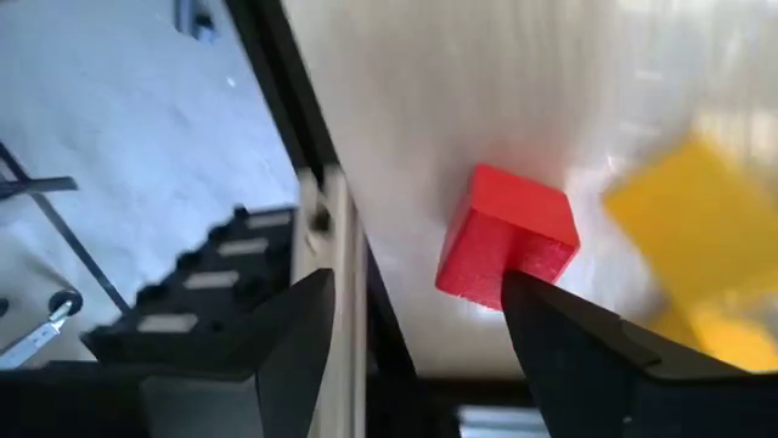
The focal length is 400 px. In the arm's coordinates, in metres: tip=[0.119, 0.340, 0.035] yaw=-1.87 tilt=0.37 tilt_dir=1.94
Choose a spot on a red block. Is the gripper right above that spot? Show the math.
Red block: at (512, 232)
Spot straight below the gripper: (433, 262)
Gap right in the image ≈ 0.021 m
Gap up in the image ≈ 0.018 m
Image right, in the arm's axes = (cos(yaw), sin(yaw)) = (cos(-1.87), sin(-1.87)) = (-0.295, -0.956)
Image up, in the arm's axes = (-sin(yaw), cos(yaw)) = (0.956, -0.295)
Move = gap right × image right + gap up × image up = 0.021 × (-0.295, -0.956) + 0.018 × (0.956, -0.295) = (0.011, -0.025) m
Target = tip + move = (0.119, 0.340) + (0.011, -0.025) = (0.130, 0.315) m
Length of the move = √(0.011² + (-0.025)²) = 0.027 m
Lined up (within 0.02 m)? 0.027 ≥ 0.02, so no
